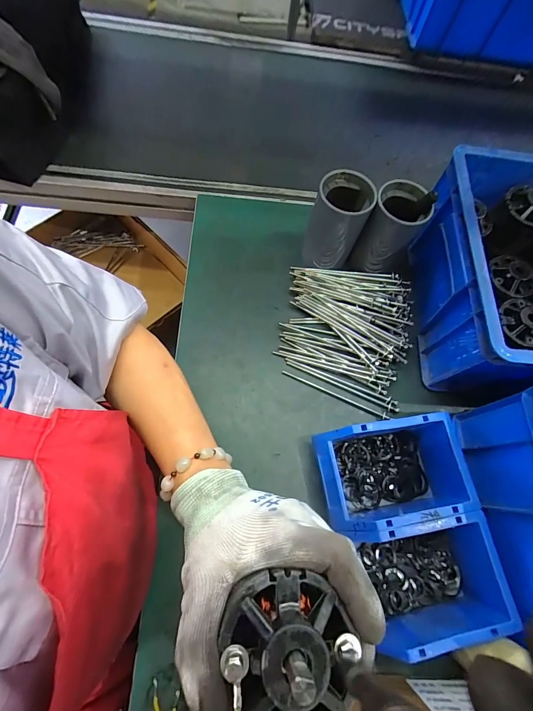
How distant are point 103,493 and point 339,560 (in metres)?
0.160

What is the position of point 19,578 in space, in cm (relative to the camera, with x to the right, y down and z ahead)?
(-12.9, 11.6, 17.1)

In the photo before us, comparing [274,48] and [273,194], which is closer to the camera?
[273,194]

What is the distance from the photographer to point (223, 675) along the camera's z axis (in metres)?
0.155

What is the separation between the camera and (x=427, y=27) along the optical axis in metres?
0.680

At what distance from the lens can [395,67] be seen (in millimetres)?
826

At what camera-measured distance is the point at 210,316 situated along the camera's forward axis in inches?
19.38

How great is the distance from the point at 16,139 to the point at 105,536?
0.625 meters

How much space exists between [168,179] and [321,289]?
1.128 feet

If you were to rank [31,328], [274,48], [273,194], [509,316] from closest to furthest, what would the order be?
[31,328] < [509,316] < [273,194] < [274,48]

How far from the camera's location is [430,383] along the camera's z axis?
0.457 m

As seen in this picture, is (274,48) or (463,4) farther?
(274,48)

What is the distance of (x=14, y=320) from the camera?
206 millimetres

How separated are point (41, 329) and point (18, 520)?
0.116 m

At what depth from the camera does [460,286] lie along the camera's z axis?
387 mm

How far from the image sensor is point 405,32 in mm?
787

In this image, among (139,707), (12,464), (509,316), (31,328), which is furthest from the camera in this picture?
(509,316)

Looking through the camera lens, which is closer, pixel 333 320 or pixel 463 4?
pixel 333 320

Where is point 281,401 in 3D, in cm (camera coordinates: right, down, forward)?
(2.0, 6.2, 44.4)

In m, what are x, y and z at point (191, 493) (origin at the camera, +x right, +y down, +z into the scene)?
(-0.054, 0.099, 0.235)

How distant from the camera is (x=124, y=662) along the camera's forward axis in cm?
39.8

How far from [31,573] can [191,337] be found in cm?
33.3

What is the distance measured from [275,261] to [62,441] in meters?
0.400
